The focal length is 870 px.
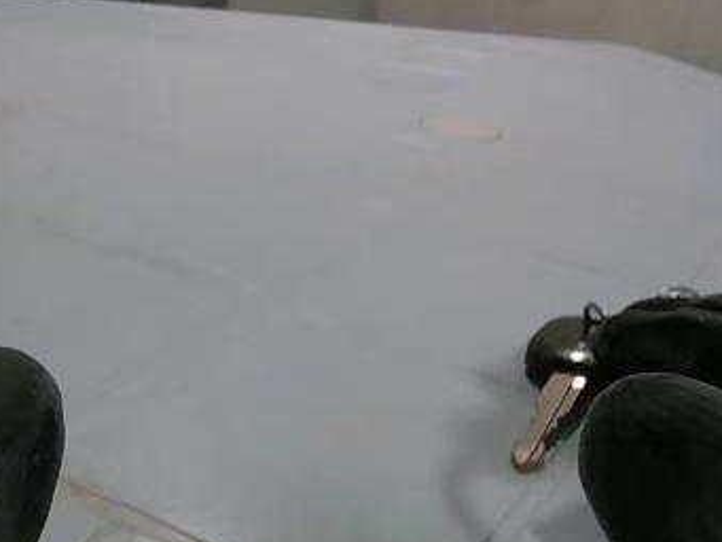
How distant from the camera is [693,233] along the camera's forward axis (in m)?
0.423

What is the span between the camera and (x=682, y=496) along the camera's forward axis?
8.8 centimetres

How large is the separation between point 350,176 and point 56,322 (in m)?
0.205

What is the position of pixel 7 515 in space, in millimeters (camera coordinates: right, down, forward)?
(-34, 24, 79)

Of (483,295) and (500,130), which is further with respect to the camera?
(500,130)

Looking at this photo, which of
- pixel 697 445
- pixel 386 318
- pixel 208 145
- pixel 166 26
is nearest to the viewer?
pixel 697 445

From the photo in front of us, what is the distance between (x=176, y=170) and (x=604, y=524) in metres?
0.336

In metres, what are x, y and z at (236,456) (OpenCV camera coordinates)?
(-0.032, 0.047, 0.215)

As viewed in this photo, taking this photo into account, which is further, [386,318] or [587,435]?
[386,318]

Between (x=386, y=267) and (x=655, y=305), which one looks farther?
(x=386, y=267)

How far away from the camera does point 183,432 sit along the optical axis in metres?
0.220

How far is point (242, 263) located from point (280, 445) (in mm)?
113

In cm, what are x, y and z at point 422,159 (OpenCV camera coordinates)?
(3.2, -6.0, 47.6)

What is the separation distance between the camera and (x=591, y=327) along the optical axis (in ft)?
0.875

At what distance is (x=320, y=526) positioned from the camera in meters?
0.197

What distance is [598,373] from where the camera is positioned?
25.5 cm

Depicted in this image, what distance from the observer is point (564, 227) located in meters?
0.406

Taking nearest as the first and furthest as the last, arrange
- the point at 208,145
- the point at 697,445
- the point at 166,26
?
the point at 697,445 < the point at 208,145 < the point at 166,26

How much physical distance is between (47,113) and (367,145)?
180 mm

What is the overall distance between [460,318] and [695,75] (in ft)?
2.085

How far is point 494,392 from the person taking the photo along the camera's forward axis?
0.859 ft

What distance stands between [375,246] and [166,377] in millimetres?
133

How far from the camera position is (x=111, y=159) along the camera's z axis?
1.339 feet
